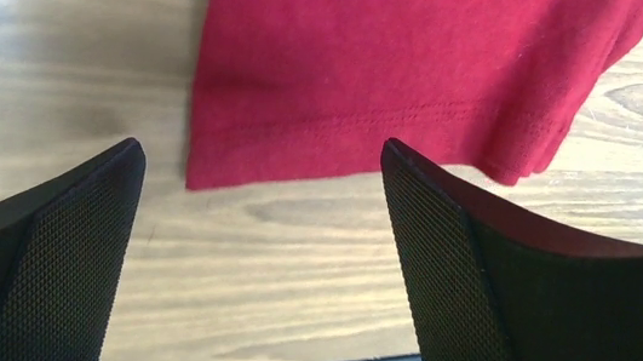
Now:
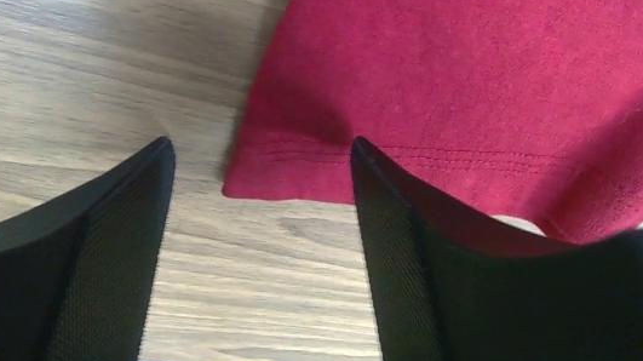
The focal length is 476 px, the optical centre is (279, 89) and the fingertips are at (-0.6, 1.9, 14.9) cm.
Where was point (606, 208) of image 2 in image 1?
[524, 135]
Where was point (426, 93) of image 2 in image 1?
[349, 62]
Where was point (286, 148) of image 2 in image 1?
[236, 135]
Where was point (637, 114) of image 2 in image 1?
[531, 49]
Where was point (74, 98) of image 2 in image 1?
[32, 121]
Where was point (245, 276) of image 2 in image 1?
[225, 272]
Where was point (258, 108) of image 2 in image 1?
[204, 101]
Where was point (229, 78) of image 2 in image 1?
[171, 77]
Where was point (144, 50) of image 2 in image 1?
[90, 64]
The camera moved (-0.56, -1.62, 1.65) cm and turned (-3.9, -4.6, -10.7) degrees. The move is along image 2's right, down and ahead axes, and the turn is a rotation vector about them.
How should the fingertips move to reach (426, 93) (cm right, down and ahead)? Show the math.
Match in image 1: (349, 62)
Lens distortion: small
Without the rotation = (349, 62) rotated by (3.9, 4.6, 10.7) degrees = (396, 46)
Shift in y = 46 - 93 = -47 px
Pixels from centre = 46 - 89 = -43 px
Depth = (focal length * move down - pixels from centre * move ahead) / shift = (476 * (-1.62) - (-43) * 1.65) / (-47) = (-771.12 - (-70.95)) / (-47) = -700.17 / (-47) = 14.9 cm
Right of the camera = (x - centre x) * depth / focal length = (426 - 279) * 14.9 / 476 = 4.6 cm
Down from the camera = (y - centre y) * depth / focal length = (93 - 89) * 14.9 / 476 = 0.1 cm
Offset = (right, down, depth) - fingertips = (4.6, 0.1, 14.9) - (-0.6, 1.9, 14.9) = (5.2, -1.8, 0.0) cm
Between the fingers? no
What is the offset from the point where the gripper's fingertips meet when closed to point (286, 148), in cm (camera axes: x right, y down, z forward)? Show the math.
Match in image 1: (236, 135)
Lens distortion: small
Without the rotation = (236, 135) rotated by (3.9, 4.6, 10.7) degrees = (270, 97)
Shift in y = 97 - 148 = -51 px
Pixels from centre = 97 - 89 = 8 px
Depth = (focal length * move down - pixels from centre * move ahead) / shift = (476 * (-1.62) - 8 * 1.65) / (-51) = (-771.12 - 13.2) / (-51) = -784.32 / (-51) = 15.4 cm
Right of the camera = (x - centre x) * depth / focal length = (286 - 279) * 15.4 / 476 = 0.2 cm
Down from the camera = (y - centre y) * depth / focal length = (148 - 89) * 15.4 / 476 = 1.9 cm
Offset = (right, down, depth) - fingertips = (0.2, 1.9, 15.4) - (-0.6, 1.9, 14.9) = (0.8, 0.0, 0.5) cm
Between the fingers? yes
